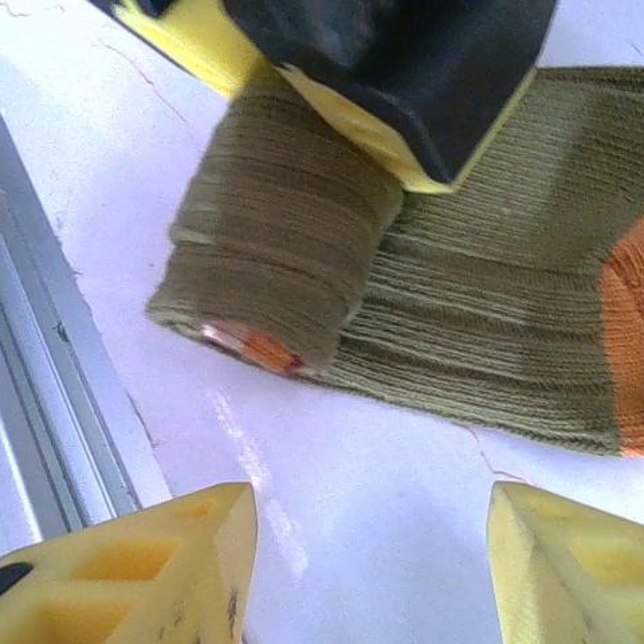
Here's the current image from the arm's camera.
Find the distance between the aluminium rail @ 18,388 and the camera.
=> About 15.9 cm.
Find the distance between the olive-brown sock @ 501,269 and the camera.
=> About 12.1 cm.
Find the distance between the roll @ 274,255 and the camera.
=> About 10.2 cm.
